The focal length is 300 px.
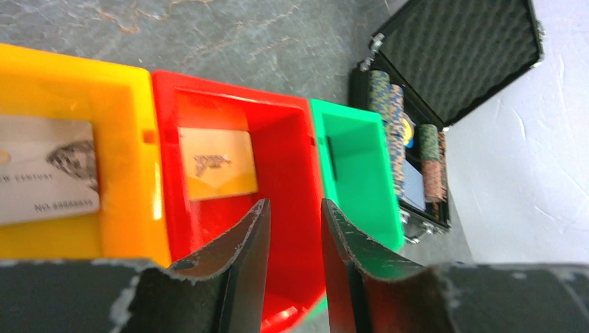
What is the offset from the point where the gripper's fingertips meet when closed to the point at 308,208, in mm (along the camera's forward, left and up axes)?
(81, -9, -13)

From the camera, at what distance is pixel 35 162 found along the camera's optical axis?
0.155 metres

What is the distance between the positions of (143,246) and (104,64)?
8.4 cm

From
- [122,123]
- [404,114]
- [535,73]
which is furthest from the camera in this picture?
[535,73]

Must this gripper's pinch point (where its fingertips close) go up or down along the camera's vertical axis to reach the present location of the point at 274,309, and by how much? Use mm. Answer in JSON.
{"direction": "down", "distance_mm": 88}

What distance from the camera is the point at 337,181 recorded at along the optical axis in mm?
352

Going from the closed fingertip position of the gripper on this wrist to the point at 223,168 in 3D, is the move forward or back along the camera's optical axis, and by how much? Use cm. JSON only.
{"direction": "forward", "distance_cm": 9.3}

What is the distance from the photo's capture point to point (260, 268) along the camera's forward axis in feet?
0.343

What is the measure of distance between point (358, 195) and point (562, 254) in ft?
2.101

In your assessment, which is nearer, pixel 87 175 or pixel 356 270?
pixel 356 270

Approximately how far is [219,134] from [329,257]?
169 mm

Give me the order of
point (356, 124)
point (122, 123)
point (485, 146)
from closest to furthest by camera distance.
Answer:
point (122, 123)
point (356, 124)
point (485, 146)

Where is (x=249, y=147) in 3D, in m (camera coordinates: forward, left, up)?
(0.265, 0.044, 0.018)

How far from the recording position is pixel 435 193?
51.5cm

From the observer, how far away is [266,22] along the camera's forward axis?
333mm

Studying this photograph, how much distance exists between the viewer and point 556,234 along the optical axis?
0.655 meters

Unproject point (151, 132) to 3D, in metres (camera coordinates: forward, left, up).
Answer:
(0.143, 0.071, 0.017)

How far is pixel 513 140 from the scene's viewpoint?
0.623 metres

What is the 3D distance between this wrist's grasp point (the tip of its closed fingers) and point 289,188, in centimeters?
9.4

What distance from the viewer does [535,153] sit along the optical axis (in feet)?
2.008

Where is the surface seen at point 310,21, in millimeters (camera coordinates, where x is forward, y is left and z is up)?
(398, -15, 195)

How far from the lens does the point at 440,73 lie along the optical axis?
519 millimetres

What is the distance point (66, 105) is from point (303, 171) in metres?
0.149

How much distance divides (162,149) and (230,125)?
0.096 m

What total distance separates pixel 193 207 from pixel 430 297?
217mm

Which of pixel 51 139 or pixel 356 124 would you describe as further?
pixel 356 124
